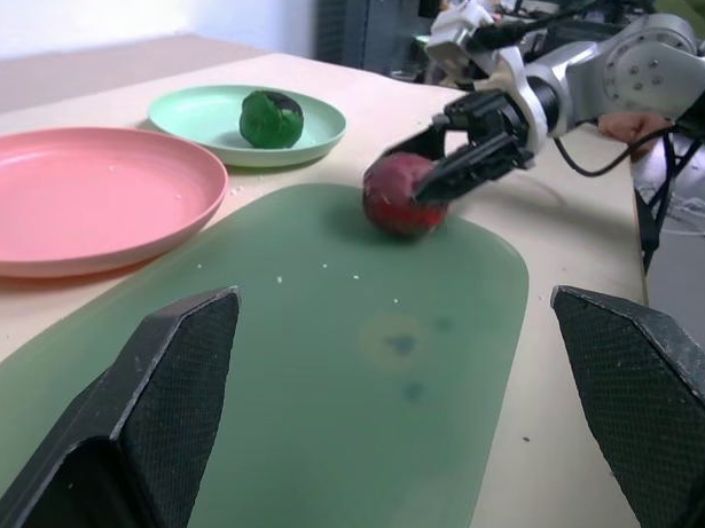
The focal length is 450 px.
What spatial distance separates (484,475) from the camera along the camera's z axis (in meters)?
0.19

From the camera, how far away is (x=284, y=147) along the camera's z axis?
1.416ft

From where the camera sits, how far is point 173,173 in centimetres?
36.5

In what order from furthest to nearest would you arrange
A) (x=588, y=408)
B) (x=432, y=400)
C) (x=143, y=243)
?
(x=143, y=243) → (x=432, y=400) → (x=588, y=408)

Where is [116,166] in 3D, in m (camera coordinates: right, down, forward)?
(-0.191, -0.079, 0.366)

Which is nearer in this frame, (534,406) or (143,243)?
(534,406)

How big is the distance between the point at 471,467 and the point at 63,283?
0.23m

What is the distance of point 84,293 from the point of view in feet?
0.81

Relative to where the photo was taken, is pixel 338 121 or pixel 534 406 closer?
pixel 534 406

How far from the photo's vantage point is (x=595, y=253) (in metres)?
0.35

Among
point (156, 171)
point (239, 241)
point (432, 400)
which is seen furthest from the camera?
point (156, 171)

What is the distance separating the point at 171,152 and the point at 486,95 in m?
0.25

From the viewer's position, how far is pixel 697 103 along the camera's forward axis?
307mm

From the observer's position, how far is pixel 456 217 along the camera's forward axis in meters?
0.36

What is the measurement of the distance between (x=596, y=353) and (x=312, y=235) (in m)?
0.25

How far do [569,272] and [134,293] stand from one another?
28.5 cm

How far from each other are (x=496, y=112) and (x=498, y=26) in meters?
0.05

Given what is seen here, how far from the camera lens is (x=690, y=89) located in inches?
11.92

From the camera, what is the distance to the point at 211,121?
0.47 meters

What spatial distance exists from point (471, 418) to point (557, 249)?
0.19 metres

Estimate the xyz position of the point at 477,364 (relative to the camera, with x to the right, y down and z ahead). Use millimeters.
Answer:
(65, 53, 236)

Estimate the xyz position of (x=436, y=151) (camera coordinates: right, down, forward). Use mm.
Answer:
(66, -89, 360)

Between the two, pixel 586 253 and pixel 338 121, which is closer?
pixel 586 253
